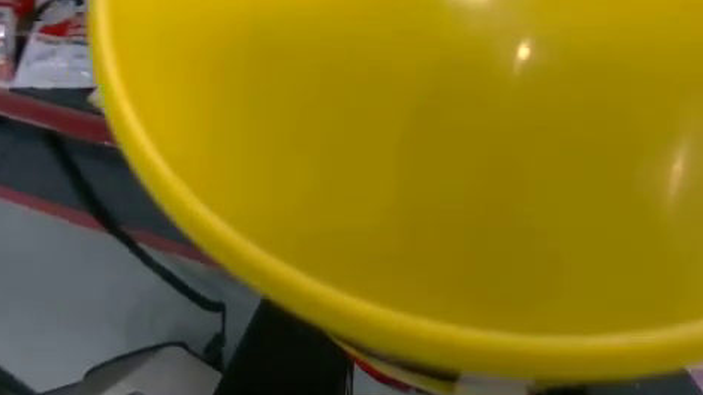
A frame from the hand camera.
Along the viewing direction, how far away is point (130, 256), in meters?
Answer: About 1.154m.
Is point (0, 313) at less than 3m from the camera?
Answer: yes
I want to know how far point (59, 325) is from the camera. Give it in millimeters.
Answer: Depth: 1112mm.
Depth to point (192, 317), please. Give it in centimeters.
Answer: 109.2cm.
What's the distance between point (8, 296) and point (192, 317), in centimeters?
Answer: It comes to 40.8cm.
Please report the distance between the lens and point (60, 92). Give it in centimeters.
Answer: Roughly 74.0cm.
